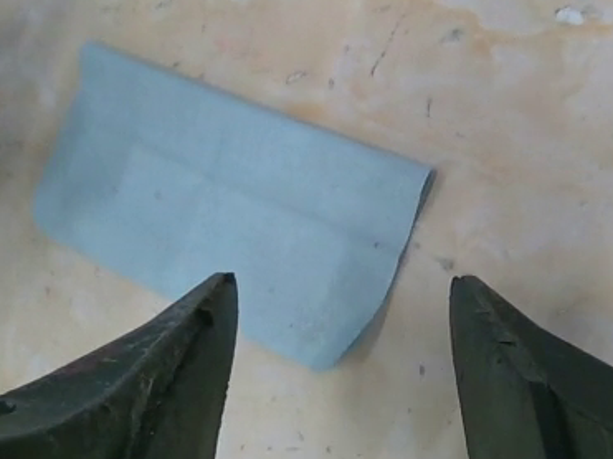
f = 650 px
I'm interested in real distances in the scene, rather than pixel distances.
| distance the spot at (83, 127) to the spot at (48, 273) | 54 millimetres |
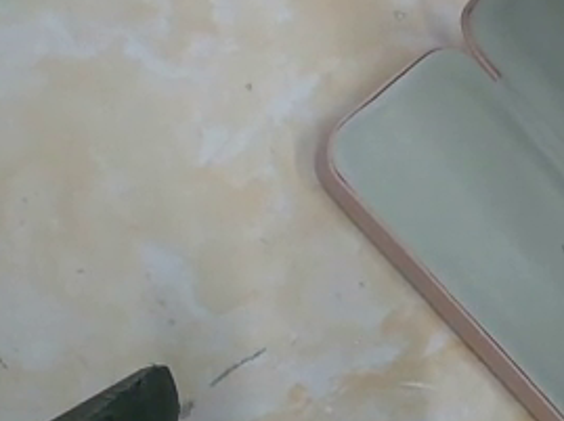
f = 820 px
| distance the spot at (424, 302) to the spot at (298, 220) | 48 millimetres |
